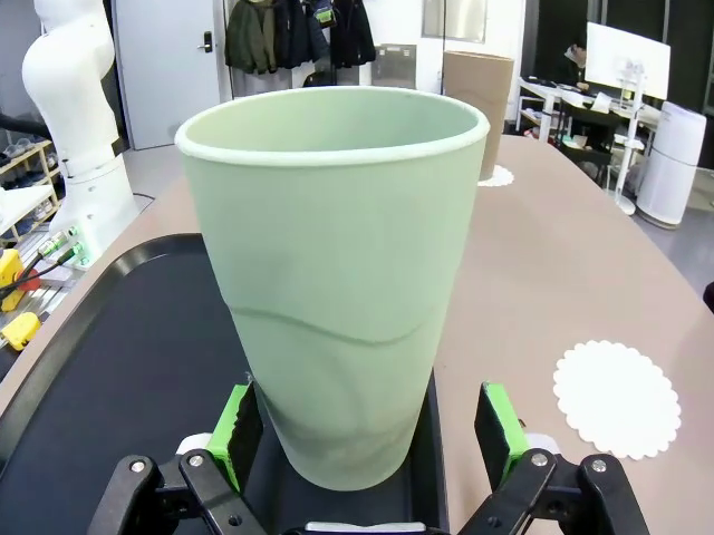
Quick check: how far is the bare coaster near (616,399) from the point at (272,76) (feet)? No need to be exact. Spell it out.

Thirteen feet

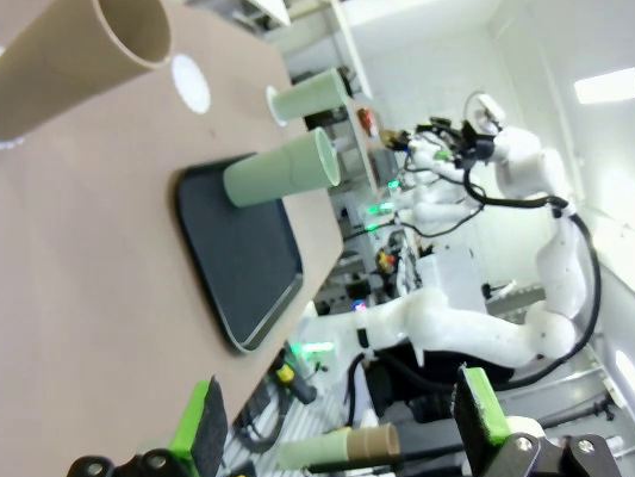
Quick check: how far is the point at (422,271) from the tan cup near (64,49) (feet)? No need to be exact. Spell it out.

Nine feet

